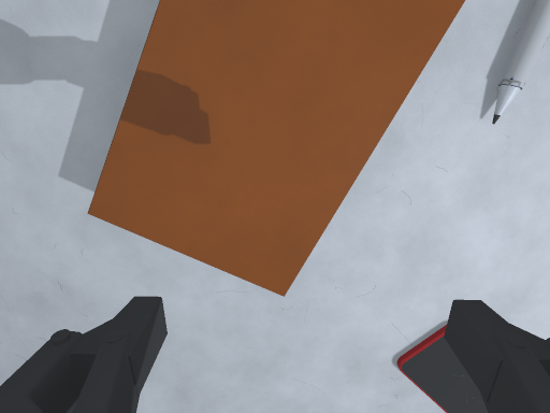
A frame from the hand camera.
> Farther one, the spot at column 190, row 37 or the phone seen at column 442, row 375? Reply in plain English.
The phone seen at column 442, row 375 is farther.
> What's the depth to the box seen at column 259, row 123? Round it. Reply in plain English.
Close to 20 cm.
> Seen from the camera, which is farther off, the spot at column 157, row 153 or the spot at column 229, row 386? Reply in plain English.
That's the spot at column 229, row 386.
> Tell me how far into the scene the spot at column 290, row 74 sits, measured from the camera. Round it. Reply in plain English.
The depth is 19 cm.
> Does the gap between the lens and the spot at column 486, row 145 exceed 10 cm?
Yep.
